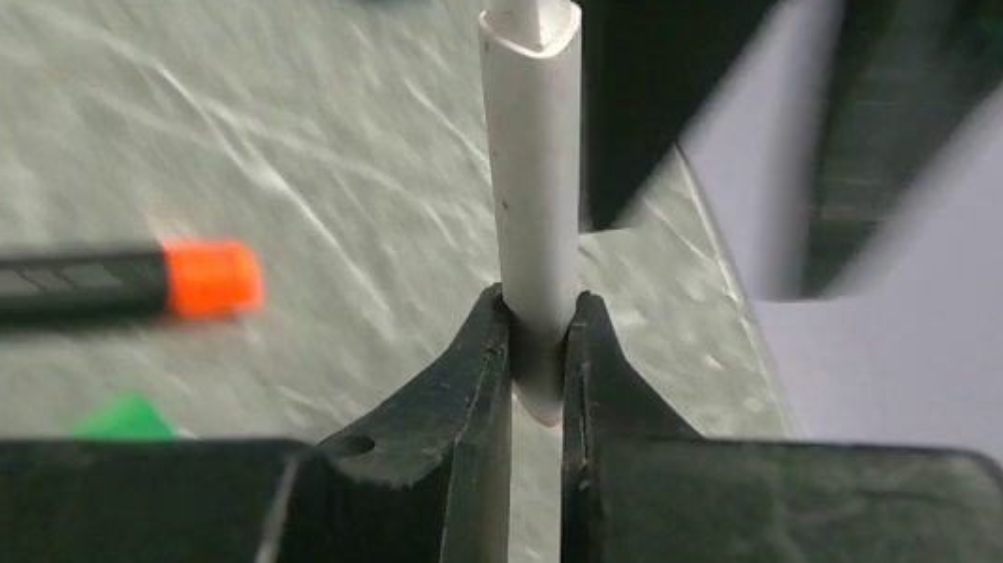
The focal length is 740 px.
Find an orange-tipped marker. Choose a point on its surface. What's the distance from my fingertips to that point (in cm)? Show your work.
Where the fingertips would meet: at (542, 308), depth ≈ 14.9 cm
Orange-tipped marker: at (106, 283), depth ≈ 24.9 cm
Forward = object depth - fingertip depth = 24.9 - 14.9 = 10.0 cm
Right of the fingertips ≈ -15.1 cm
Down from the fingertips ≈ 0.4 cm
Total distance = √(forward² + right² + down²) = √(10.0² + (-15.1)² + 0.4²) = 18.1 cm
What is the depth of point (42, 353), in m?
0.239
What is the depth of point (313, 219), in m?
0.349
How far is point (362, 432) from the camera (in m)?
0.078
